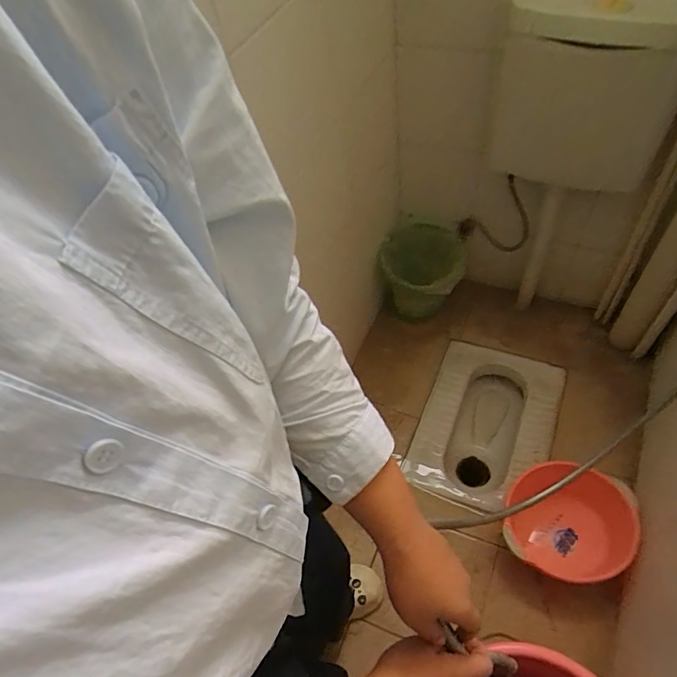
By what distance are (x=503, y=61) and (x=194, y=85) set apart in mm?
979

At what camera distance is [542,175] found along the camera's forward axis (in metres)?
1.141

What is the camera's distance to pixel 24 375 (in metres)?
0.141

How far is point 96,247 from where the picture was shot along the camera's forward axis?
0.573ft

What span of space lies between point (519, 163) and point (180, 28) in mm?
1108

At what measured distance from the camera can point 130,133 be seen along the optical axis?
0.194m

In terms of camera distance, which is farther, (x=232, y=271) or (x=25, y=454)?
(x=232, y=271)

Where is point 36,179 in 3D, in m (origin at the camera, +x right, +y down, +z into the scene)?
(-0.097, -0.050, 0.163)

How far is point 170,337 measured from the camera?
194 millimetres

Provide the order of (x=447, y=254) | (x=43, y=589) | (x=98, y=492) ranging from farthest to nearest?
1. (x=447, y=254)
2. (x=98, y=492)
3. (x=43, y=589)

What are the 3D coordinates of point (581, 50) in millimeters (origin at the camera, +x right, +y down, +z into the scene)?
(438, -509, 888)

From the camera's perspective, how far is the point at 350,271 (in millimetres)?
1472

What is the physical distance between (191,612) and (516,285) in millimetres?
1448

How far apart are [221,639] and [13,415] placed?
0.425ft

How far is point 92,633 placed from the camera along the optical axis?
0.147 metres

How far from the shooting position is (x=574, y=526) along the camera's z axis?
1.083 metres

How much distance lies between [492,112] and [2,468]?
1211 millimetres

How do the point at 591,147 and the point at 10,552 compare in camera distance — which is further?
the point at 591,147

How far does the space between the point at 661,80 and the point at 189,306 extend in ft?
3.569

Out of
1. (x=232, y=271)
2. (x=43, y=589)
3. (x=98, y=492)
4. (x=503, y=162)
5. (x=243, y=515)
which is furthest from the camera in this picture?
(x=503, y=162)

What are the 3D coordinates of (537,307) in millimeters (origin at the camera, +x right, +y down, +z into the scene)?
(634, -90, 1484)

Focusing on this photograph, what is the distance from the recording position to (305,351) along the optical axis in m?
0.332

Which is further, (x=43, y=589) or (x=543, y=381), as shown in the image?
(x=543, y=381)
